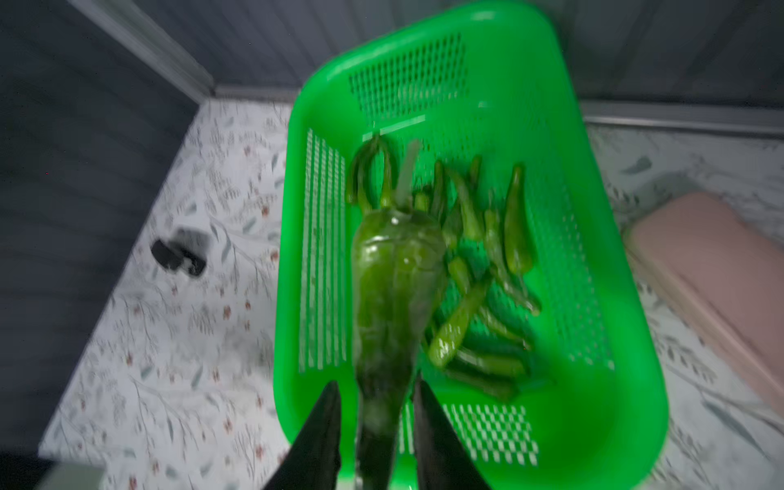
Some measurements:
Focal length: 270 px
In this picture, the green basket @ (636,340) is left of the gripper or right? right
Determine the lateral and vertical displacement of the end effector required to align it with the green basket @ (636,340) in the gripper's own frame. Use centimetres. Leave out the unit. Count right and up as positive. [14.6, -3.0]
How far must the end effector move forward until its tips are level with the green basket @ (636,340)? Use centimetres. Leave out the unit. 5.5
